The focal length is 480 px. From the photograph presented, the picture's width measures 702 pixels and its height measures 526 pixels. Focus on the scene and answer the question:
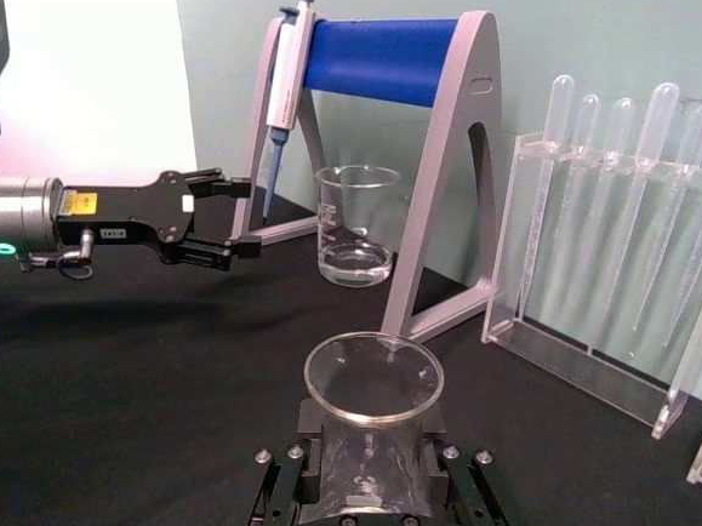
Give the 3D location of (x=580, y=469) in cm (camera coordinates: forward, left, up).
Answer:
(30.8, -14.9, -13.5)

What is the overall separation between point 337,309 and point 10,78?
0.772 m

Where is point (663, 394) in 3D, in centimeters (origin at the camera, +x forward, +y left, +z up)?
(36.8, -24.2, -10.2)

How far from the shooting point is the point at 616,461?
1.034 ft

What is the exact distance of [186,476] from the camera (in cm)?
29.5

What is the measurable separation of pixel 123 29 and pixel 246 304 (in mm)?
717

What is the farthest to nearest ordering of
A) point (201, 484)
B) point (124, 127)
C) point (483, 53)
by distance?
point (124, 127)
point (483, 53)
point (201, 484)

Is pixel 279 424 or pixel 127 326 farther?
pixel 127 326

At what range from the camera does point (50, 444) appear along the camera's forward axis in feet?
1.034

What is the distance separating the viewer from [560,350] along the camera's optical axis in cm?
41.7

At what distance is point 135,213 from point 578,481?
36.0cm

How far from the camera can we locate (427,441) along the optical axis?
145mm

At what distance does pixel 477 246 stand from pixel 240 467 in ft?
1.089

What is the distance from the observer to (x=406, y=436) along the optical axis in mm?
142

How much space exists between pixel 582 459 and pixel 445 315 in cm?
17.3

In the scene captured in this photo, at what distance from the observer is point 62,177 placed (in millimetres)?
934

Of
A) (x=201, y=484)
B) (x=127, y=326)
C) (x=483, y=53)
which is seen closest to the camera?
(x=201, y=484)

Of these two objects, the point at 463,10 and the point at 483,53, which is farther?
the point at 463,10

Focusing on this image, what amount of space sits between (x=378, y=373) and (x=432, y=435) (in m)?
0.028

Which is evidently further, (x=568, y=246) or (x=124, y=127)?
(x=124, y=127)

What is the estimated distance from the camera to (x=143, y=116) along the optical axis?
0.981m

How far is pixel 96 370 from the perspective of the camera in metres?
0.387

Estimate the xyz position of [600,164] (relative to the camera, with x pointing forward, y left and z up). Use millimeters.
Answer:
(330, -173, 69)
